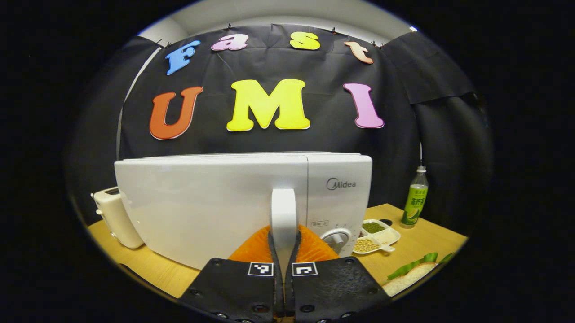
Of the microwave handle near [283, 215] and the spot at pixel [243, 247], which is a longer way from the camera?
microwave handle near [283, 215]
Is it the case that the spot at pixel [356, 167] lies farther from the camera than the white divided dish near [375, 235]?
No.
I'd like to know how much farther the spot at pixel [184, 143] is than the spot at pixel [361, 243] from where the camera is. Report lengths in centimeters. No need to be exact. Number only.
25
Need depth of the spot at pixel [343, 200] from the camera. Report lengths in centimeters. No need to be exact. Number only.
15
